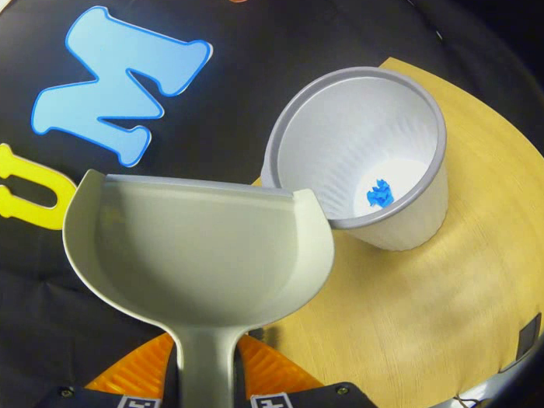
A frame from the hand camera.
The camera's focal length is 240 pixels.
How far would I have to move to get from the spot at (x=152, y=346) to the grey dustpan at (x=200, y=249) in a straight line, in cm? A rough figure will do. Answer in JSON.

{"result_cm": 8}

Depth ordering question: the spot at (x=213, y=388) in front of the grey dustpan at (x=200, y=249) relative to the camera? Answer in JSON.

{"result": true}

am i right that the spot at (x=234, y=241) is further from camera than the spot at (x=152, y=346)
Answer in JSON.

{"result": true}

